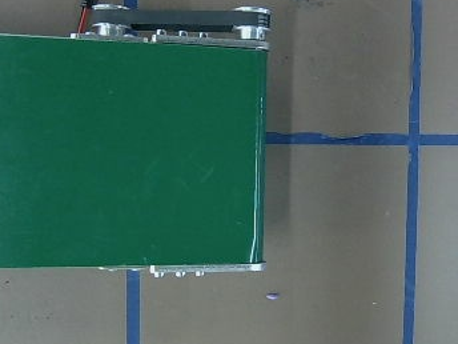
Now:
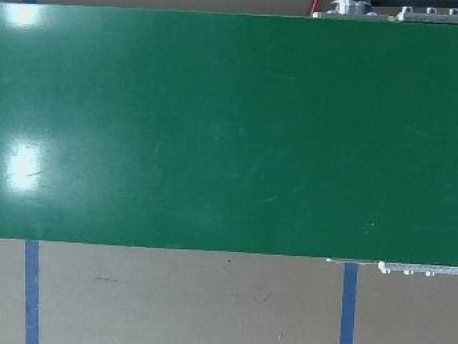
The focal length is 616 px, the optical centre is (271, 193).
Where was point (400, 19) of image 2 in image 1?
[153, 40]
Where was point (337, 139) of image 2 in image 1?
[102, 152]
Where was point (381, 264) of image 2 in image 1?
[152, 268]
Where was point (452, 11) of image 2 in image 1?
[201, 34]
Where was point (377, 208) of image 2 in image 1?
[145, 216]
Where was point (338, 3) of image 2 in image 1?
[100, 25]
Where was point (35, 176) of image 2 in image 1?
out of view
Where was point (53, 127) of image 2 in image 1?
out of view
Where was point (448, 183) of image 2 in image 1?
[208, 189]
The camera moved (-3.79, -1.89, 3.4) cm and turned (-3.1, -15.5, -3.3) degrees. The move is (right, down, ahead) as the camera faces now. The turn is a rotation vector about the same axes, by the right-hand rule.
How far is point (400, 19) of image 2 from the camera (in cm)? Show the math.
Match in image 1: (153, 40)
Lens distortion: small
Corrected for the turn = (153, 40) rotated by (3.1, 15.5, 3.3) degrees = (331, 4)
Parallax in x = 331 - 400 = -69 px
Pixels from centre = 331 - 271 = 60 px
Depth = (focal length * move right - pixels from centre * move ahead) / parallax = (616 * (-3.79) - 60 * 3.4) / (-69) = (-2334.64 - 204) / (-69) = -2538.64 / (-69) = 36.8 cm
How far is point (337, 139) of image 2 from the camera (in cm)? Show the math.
Match in image 1: (102, 152)
Lens distortion: small
Corrected for the turn = (102, 152) rotated by (3.1, 15.5, 3.3) degrees = (276, 116)
Parallax in x = 276 - 337 = -61 px
Pixels from centre = 276 - 271 = 5 px
Depth = (focal length * move right - pixels from centre * move ahead) / parallax = (616 * (-3.79) - 5 * 3.4) / (-61) = (-2334.64 - 17) / (-61) = -2351.64 / (-61) = 38.6 cm
